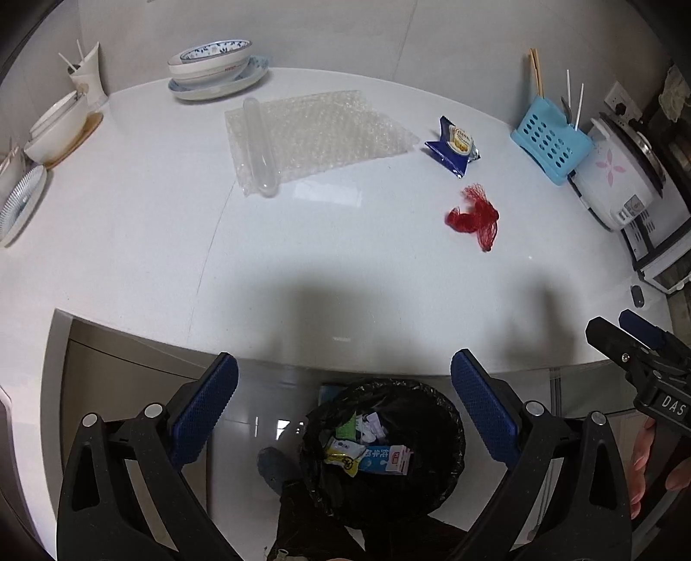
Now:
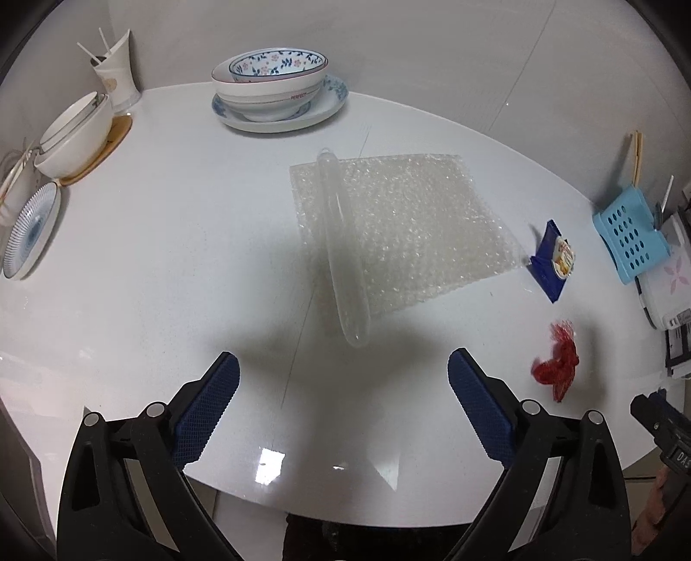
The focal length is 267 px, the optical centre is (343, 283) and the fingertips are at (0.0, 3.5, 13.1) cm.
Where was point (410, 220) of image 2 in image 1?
[315, 129]
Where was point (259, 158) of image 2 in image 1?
[203, 114]
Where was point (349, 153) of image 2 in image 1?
[269, 99]
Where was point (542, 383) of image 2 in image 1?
[460, 231]
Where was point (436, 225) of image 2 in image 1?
[337, 129]
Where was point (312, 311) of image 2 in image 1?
[236, 185]
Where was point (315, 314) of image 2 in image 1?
[238, 186]
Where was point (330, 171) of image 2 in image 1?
[252, 108]
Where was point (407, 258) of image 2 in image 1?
[311, 149]
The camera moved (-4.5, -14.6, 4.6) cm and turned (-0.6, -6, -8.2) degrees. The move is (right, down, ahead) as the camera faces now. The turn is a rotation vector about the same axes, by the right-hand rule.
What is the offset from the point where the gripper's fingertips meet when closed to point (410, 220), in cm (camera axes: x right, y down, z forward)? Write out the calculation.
In image 1: (315, 129)
Lens distortion: too large to triangulate
Depth by eye ≈ 26.6 cm
Right of the camera ≈ 7.0 cm
Down from the camera ≈ -6.6 cm
From the fingertips = (right, down, depth) - fingertips = (7.0, -6.6, 26.6) - (0.0, 3.5, 13.1) = (7.0, -10.1, 13.5) cm
Between the fingers? no
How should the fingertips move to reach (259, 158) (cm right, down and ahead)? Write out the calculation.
In image 1: (203, 114)
Lens distortion: too large to triangulate
Depth by eye ≈ 28.1 cm
Right of the camera ≈ -10.0 cm
Down from the camera ≈ -14.9 cm
From the fingertips = (right, down, depth) - fingertips = (-10.0, -14.9, 28.1) - (0.0, 3.5, 13.1) = (-10.0, -18.4, 15.0) cm
Between the fingers? no
